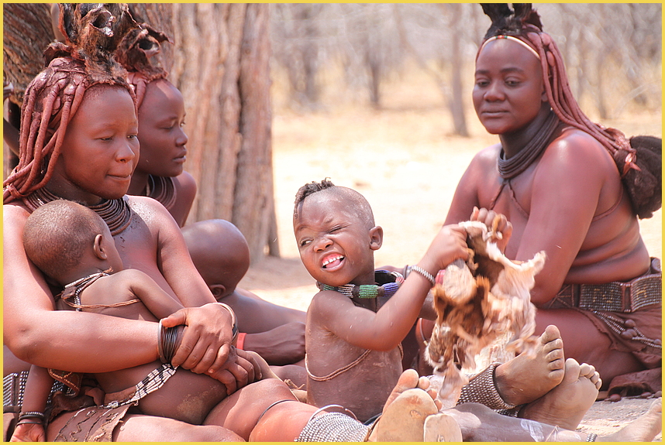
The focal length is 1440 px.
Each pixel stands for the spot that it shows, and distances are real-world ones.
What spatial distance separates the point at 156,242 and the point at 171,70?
5.12m

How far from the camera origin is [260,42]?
1418cm

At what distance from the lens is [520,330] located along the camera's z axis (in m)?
5.40

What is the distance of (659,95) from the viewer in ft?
110

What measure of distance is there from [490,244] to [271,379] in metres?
1.05

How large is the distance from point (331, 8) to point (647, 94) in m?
11.7

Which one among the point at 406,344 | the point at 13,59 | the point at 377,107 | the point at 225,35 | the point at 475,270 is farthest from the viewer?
the point at 377,107

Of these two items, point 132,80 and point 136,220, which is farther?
point 132,80

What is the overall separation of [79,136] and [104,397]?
3.34 feet

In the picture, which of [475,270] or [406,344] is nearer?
[475,270]

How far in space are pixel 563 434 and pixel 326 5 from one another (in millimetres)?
38237

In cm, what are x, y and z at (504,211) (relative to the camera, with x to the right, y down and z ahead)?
(95, -6, 791)

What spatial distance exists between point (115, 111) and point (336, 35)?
3743 centimetres

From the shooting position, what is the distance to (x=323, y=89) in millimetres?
46906

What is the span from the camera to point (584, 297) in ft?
24.8

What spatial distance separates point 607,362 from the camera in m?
7.50

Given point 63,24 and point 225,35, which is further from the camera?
point 225,35

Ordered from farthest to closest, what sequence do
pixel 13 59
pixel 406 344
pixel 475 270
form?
pixel 13 59, pixel 406 344, pixel 475 270

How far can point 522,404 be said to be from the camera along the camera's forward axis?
5.76 m

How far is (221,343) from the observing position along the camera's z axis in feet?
17.0

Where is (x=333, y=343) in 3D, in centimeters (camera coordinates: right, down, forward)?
(0, 47, 554)

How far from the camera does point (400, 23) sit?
40.1 m

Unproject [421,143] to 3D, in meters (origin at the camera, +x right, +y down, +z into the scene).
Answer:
(1.89, -1.69, 30.69)
